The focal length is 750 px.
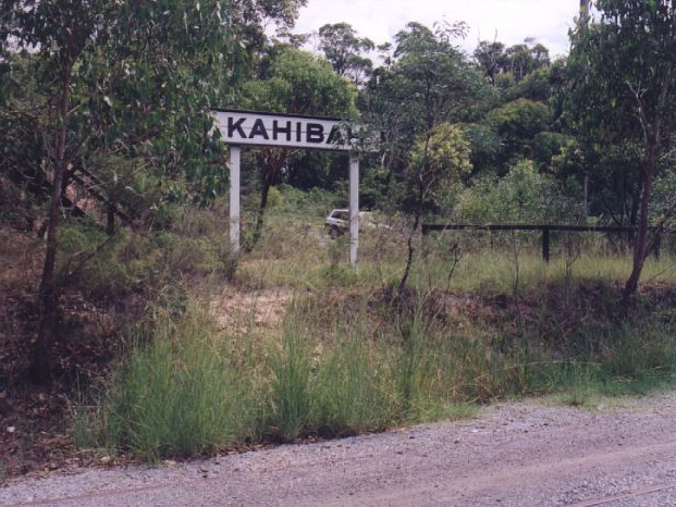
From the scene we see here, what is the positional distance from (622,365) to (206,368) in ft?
18.2

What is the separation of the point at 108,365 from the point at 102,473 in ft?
6.69

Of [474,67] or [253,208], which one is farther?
[253,208]

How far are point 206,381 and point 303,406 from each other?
3.21ft

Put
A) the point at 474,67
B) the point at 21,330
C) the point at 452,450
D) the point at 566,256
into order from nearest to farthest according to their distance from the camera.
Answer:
1. the point at 452,450
2. the point at 21,330
3. the point at 474,67
4. the point at 566,256

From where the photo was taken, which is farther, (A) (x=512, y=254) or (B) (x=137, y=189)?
(A) (x=512, y=254)

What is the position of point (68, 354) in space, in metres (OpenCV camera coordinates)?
(-3.04, 1.13, 8.43)

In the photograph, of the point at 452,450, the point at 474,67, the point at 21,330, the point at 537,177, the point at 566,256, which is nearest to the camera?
the point at 452,450

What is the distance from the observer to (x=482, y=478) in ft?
19.5

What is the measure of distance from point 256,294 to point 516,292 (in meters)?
4.17

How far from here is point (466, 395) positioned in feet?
28.7

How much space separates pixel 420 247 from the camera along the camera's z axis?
11.1 metres

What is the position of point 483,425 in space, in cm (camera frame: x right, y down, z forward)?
(146, 173, 755)

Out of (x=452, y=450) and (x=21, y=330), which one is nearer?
(x=452, y=450)

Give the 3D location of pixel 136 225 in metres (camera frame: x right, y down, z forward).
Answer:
(-2.45, -0.34, 9.10)

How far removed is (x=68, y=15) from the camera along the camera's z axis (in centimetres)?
795

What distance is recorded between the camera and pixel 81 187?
9.31 metres

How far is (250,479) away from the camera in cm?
603

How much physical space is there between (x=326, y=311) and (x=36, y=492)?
4.30m

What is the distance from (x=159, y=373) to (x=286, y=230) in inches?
179

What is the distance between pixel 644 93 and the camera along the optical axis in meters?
11.5

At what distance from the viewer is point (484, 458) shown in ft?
21.2

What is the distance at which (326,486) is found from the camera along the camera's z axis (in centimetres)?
582
